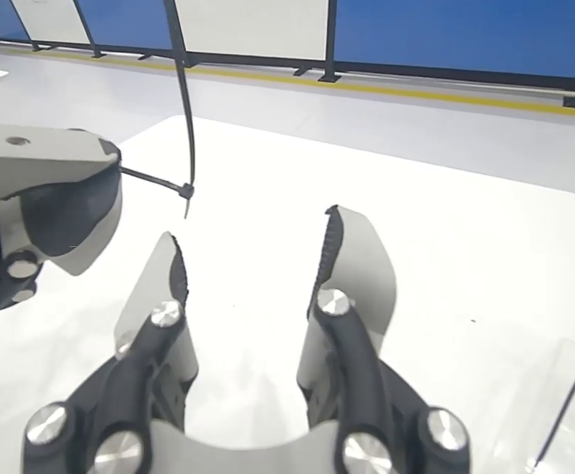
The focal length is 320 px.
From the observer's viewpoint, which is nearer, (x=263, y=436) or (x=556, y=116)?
(x=263, y=436)

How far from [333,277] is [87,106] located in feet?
8.432

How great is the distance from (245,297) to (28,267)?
7.78 inches

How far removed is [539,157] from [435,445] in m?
1.582

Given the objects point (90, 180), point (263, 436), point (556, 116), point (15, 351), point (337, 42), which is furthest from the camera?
point (337, 42)

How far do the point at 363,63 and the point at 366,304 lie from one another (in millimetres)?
2172

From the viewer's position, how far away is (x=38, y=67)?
2.635 metres

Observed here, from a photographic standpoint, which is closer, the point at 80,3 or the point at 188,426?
the point at 188,426

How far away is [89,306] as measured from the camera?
0.296 m

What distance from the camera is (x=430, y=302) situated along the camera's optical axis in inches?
11.16

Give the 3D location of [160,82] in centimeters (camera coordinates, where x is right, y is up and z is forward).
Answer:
(-93.4, 113.0, 226.0)

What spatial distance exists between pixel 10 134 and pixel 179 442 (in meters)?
0.116

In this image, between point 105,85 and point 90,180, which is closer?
point 90,180

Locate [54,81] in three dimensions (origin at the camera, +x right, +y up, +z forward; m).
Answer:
(-1.843, 1.229, 2.405)

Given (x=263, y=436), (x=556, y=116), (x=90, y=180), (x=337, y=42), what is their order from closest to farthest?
1. (x=90, y=180)
2. (x=263, y=436)
3. (x=556, y=116)
4. (x=337, y=42)

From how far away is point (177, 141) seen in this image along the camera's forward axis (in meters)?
0.487

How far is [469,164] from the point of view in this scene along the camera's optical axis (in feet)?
4.251

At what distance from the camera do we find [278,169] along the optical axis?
1.397ft

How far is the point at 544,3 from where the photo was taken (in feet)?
4.469

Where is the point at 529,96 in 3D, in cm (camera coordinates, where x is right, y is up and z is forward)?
(117.3, 68.8, 159.4)

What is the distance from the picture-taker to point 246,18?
218.2 centimetres

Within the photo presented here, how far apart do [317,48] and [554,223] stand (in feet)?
7.021

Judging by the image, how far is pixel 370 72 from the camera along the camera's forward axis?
1955mm
